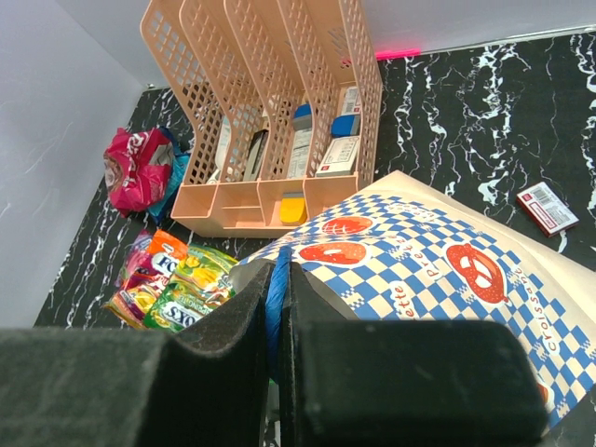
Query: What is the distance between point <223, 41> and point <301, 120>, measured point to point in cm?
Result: 19.1 cm
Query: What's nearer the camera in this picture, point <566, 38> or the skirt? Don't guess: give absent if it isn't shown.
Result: absent
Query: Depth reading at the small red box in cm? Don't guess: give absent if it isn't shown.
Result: 47.6 cm
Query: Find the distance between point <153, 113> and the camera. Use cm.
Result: 93.9 cm
